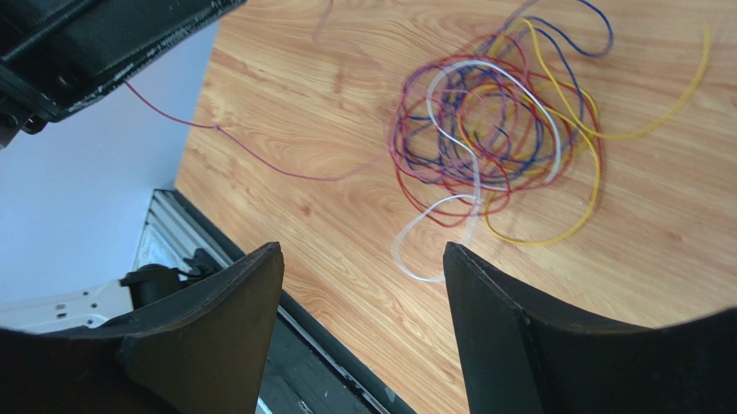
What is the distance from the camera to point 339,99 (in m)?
0.463

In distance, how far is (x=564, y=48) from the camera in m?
0.312

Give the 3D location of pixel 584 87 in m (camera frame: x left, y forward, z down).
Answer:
(-0.181, 0.302, -0.097)

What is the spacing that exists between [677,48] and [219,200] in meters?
0.592

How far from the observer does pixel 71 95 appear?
0.135 m

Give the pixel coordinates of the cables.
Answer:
(493,146)

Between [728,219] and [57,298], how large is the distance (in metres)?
0.612

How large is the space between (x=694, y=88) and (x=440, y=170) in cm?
20.0

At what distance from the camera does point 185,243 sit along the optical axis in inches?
26.42

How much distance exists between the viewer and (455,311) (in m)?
0.128

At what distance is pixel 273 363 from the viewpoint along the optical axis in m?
0.508

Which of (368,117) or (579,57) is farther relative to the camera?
(368,117)

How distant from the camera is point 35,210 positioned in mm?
630

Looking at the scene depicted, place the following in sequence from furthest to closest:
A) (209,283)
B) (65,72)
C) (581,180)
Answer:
(581,180), (65,72), (209,283)

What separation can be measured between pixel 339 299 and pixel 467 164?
220 mm

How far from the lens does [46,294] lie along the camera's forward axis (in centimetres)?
71.3

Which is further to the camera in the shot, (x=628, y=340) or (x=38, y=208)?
(x=38, y=208)

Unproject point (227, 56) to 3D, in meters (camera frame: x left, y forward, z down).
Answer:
(0.228, 0.619, -0.251)
